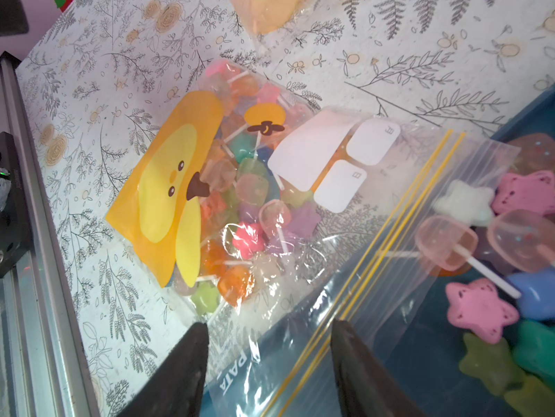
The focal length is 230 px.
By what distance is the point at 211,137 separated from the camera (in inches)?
6.49

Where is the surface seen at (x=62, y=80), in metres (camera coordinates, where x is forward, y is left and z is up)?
(0.311, 0.303, 0.167)

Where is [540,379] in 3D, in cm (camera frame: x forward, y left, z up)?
(9.6, -10.1, -6.2)

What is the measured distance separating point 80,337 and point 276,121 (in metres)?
0.231

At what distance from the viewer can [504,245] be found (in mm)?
102

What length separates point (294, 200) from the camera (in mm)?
143

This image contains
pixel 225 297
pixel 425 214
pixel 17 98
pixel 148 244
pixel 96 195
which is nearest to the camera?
pixel 425 214

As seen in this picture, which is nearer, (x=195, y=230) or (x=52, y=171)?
(x=195, y=230)

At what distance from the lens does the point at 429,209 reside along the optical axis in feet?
0.399

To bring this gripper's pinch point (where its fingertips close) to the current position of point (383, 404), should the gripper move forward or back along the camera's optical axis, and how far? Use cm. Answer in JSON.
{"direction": "back", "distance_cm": 3.5}

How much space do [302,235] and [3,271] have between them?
32.8 centimetres

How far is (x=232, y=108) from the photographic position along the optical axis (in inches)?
6.98

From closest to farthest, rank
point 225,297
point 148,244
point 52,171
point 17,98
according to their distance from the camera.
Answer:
point 225,297 < point 148,244 < point 52,171 < point 17,98

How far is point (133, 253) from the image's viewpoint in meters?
0.195

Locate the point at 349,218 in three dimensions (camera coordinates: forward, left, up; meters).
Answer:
(0.145, -0.043, -0.005)

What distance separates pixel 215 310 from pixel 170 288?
1.73 inches

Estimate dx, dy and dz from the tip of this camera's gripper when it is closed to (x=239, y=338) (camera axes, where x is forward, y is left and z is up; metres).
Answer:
(0.049, 0.020, -0.026)

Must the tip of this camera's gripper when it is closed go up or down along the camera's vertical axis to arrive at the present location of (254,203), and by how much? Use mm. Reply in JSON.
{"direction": "up", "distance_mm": 52}

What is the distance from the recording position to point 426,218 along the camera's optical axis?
4.72 inches

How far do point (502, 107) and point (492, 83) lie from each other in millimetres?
15

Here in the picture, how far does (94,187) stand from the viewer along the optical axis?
0.233 m

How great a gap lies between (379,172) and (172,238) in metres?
0.143

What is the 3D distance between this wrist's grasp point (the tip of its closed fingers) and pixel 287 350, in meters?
0.043

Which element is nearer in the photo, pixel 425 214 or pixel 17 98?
pixel 425 214

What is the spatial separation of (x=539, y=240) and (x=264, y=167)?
132mm

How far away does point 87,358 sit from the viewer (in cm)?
18.4

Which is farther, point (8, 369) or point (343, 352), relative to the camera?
point (8, 369)
